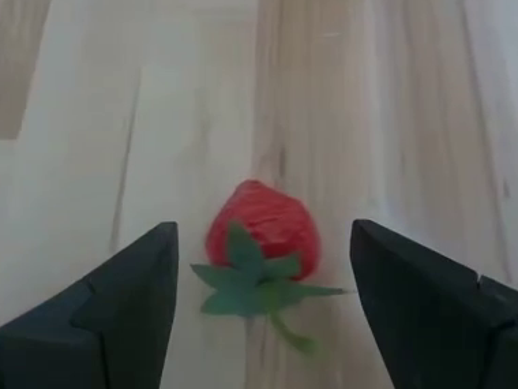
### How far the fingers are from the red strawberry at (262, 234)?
7 mm.

